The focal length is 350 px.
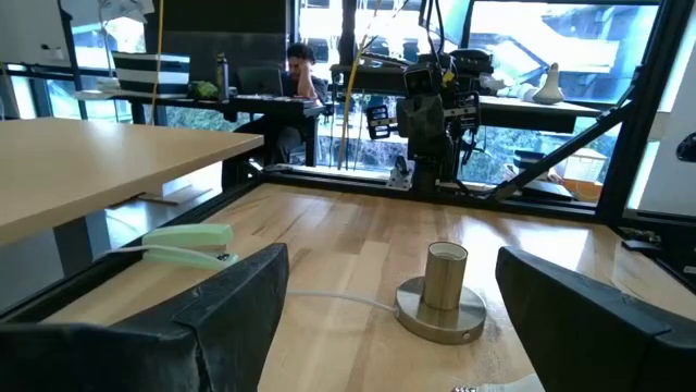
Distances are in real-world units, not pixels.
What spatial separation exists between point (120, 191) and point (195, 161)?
0.20 m

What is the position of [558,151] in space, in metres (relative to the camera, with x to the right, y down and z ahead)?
(0.423, -0.097, 0.715)

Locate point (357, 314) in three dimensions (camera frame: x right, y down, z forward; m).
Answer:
(0.007, 0.127, 0.390)

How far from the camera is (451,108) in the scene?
62.2 cm

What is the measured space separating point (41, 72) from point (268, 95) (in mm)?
2950

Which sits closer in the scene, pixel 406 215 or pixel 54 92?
pixel 406 215

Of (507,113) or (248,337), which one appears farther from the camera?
(507,113)

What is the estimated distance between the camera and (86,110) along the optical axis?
3.12 metres

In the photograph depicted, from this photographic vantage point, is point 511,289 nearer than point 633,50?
Yes

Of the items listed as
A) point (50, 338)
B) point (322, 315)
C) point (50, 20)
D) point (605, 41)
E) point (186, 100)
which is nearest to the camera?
point (50, 338)

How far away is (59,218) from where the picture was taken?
442mm

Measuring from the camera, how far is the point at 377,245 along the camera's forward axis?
1.814ft

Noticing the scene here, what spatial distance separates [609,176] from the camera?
26.87 inches

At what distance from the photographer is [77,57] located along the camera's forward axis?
3577 mm

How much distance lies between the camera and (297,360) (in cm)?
32.0

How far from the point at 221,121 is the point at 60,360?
9.767 feet

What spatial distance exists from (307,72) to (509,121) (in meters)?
1.91

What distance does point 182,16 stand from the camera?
3.05m

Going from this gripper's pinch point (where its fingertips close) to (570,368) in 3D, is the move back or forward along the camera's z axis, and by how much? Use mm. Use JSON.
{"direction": "back", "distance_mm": 36}

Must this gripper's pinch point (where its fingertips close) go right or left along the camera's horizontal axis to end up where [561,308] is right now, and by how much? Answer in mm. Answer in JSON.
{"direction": "right", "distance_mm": 36}

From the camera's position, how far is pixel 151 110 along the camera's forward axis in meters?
2.68

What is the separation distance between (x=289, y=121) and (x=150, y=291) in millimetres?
2171

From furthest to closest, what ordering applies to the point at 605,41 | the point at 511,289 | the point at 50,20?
1. the point at 50,20
2. the point at 605,41
3. the point at 511,289

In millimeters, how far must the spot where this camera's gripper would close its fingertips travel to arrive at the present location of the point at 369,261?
398

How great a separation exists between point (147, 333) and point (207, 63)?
300.6 centimetres

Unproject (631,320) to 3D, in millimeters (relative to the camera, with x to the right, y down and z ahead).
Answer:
(49, 21, 61)

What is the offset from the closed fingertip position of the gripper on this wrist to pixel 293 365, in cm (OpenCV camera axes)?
(-6.2, 13.0, 20.6)
